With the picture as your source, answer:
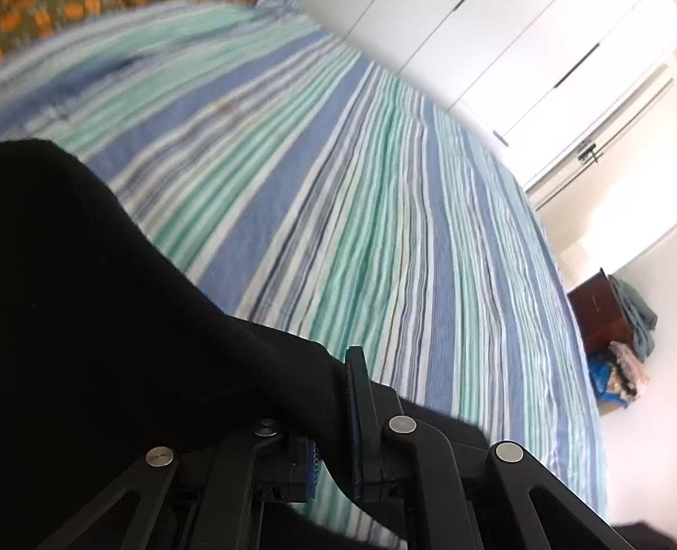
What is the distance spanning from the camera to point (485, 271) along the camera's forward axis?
743 mm

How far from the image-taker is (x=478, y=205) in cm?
96.0

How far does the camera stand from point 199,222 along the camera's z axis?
0.364 meters

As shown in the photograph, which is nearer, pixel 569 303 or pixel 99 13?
pixel 99 13

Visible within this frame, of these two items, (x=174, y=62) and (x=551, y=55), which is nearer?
(x=174, y=62)

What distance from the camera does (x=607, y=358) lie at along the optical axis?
163.7 centimetres

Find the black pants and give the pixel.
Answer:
[70,301]

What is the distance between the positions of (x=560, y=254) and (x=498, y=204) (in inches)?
101.38

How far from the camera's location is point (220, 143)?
0.448m

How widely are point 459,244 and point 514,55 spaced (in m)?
1.718

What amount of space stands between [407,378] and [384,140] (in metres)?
0.591

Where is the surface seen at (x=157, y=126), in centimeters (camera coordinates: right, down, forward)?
(-24.4, -20.1, 39.2)

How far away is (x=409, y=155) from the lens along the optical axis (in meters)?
0.846

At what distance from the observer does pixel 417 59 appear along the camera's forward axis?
5.801 feet

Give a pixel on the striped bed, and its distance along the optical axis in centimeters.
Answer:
(362, 167), 66.0 centimeters

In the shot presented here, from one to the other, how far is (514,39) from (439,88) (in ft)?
1.980

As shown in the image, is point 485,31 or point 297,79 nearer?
point 297,79

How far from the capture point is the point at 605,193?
2325 mm

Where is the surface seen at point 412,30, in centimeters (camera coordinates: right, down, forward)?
(44.3, -143.2, 163.6)
